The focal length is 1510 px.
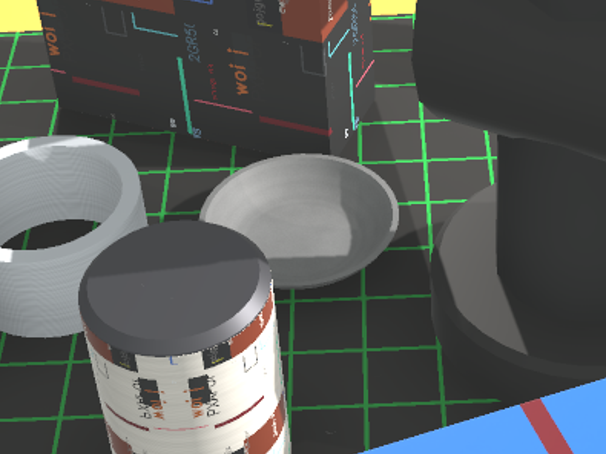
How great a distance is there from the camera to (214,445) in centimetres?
59.0

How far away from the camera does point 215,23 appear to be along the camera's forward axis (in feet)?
2.504

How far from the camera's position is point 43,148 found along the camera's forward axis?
74.8 cm

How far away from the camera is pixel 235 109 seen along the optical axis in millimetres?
796

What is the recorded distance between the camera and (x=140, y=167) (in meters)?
0.807

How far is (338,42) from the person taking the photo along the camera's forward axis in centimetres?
76.3

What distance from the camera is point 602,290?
0.636 meters

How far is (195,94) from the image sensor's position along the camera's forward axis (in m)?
0.801

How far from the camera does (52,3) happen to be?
80.1 centimetres
